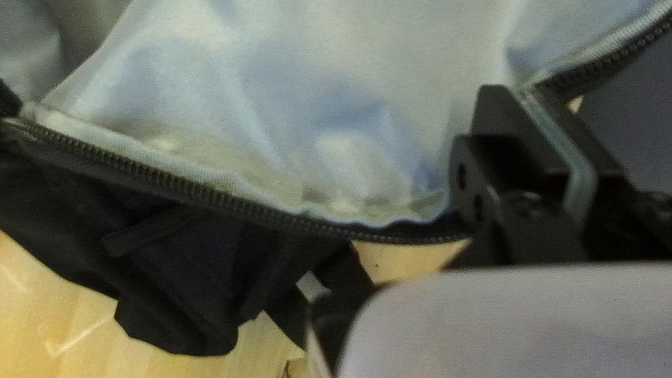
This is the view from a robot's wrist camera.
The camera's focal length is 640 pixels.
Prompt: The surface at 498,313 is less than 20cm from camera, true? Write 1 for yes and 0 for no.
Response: 1

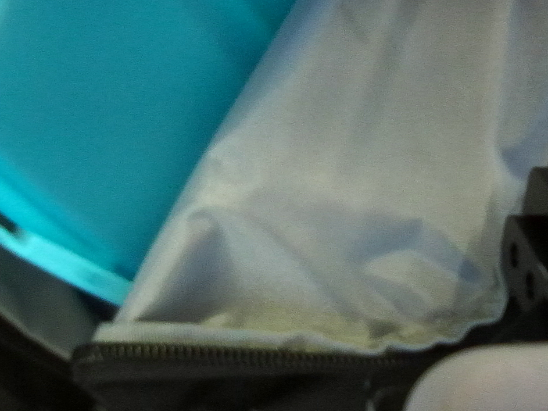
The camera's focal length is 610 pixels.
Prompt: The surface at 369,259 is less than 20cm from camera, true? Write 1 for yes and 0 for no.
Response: 1

